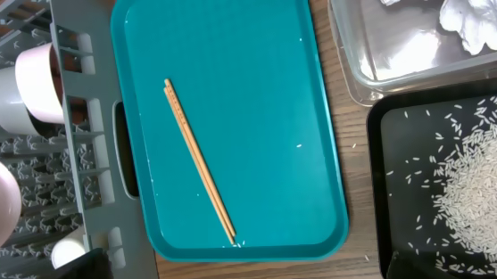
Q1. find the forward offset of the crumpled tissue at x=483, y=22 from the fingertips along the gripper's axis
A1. 0.200 metres or so.

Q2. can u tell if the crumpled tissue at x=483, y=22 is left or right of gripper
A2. That's right.

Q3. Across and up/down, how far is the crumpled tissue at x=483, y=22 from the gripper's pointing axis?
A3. Move 0.198 metres right and 0.076 metres up.

